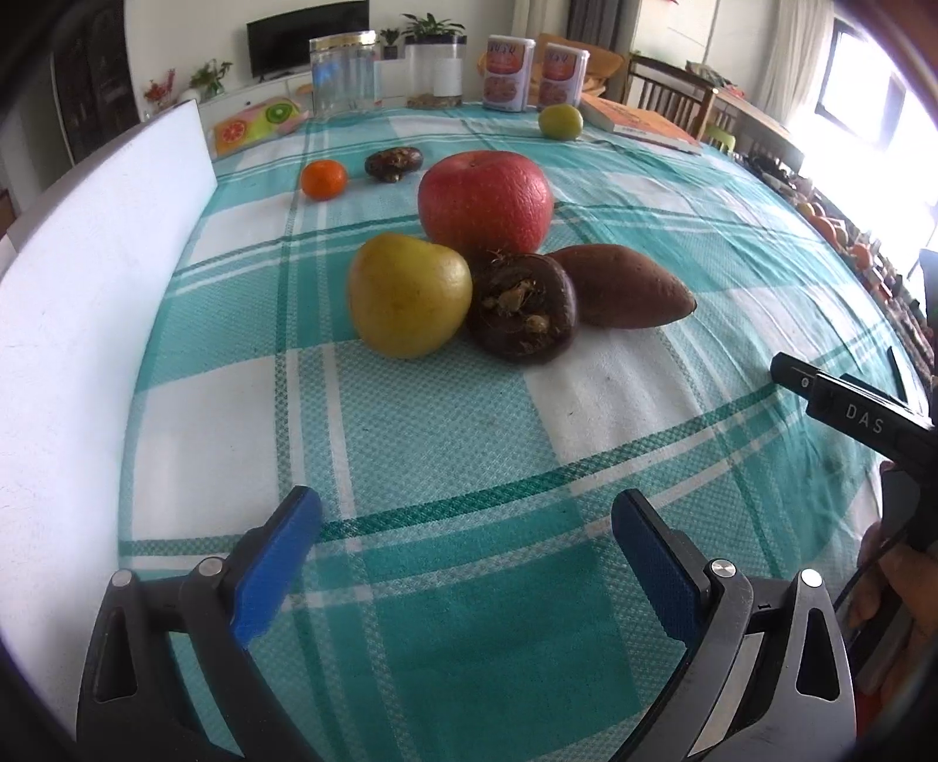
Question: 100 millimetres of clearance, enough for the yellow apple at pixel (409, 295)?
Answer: Yes

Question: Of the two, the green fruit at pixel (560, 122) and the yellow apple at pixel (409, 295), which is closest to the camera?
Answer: The yellow apple

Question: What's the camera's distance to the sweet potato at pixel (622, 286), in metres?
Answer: 0.140 metres

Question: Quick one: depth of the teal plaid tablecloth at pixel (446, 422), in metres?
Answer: 0.133 metres

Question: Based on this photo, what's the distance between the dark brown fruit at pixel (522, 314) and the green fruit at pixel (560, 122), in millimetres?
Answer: 328 millimetres

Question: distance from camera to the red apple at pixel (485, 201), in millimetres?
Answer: 136 millimetres

